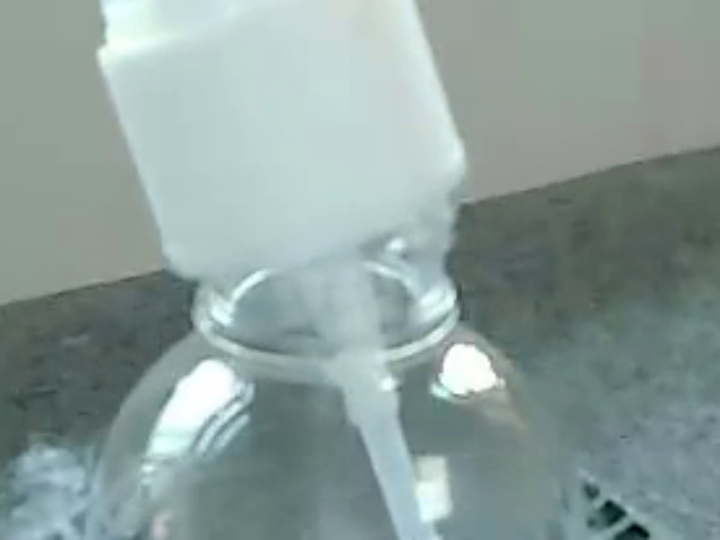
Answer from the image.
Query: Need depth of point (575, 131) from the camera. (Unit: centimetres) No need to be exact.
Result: 57 centimetres
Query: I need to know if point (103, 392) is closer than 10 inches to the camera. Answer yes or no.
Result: no
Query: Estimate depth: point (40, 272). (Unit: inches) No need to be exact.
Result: 19 inches
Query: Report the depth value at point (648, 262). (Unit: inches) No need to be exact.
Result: 21 inches
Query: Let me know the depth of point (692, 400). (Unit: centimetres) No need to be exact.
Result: 44 centimetres
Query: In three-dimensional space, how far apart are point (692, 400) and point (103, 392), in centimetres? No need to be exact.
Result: 22 centimetres
